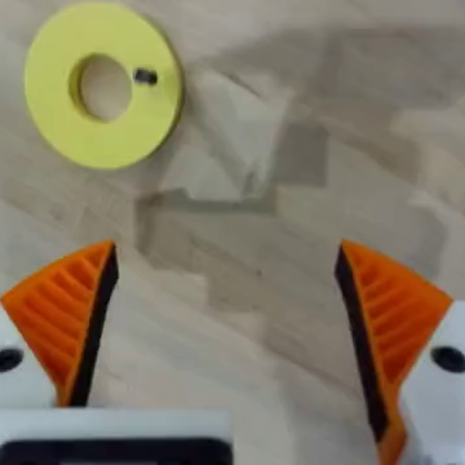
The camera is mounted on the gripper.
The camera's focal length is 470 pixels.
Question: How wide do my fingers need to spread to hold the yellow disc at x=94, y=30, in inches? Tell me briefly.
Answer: Roughly 3.5 inches.

